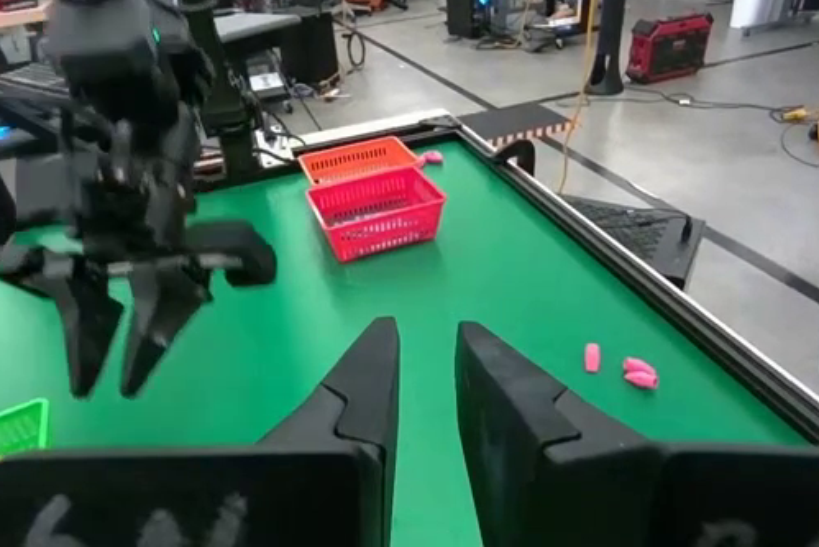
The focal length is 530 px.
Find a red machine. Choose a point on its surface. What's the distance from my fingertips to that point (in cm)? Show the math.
Where the fingertips would meet: pixel (428, 344), depth ≈ 10.9 cm
Red machine: pixel (668, 48), depth ≈ 339.8 cm
Forward = object depth - fingertip depth = 339.8 - 10.9 = 328.9 cm
Right of the fingertips ≈ 186.7 cm
Down from the fingertips ≈ -133.4 cm
Straight-line distance = sqrt(forward^2 + right^2 + down^2) = sqrt(328.9^2 + 186.7^2 + (-133.4)^2) = 401.0 cm
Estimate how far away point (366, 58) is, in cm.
433.1
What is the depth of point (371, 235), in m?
0.627
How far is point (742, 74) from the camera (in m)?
3.424
